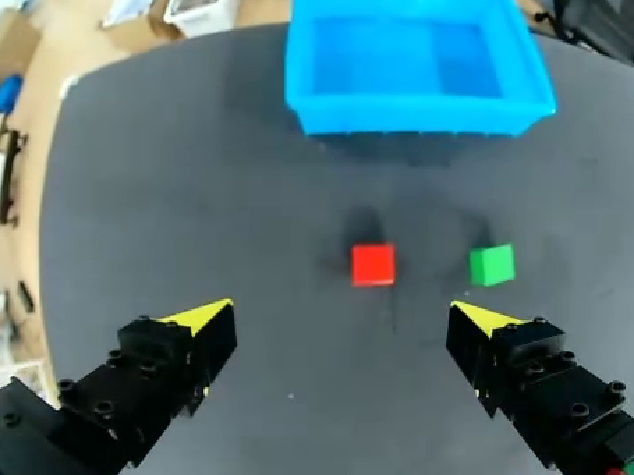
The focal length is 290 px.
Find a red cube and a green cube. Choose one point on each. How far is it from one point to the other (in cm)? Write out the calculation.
Red cube: at (371, 259), depth ≈ 21.9 cm
Green cube: at (491, 266), depth ≈ 21.6 cm
Difference across the image ≈ 10.2 cm
Depth difference = 21.9 - 21.6 = 0.3 cm
Total distance = sqrt(difference across the image^2 + depth difference^2) = sqrt(10.2^2 + 0.3^2) = 10.2 cm
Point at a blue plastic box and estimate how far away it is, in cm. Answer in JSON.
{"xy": [395, 50], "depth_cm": 28.4}
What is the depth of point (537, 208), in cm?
25.3
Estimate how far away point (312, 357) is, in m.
0.231
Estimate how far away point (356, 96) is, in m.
0.200
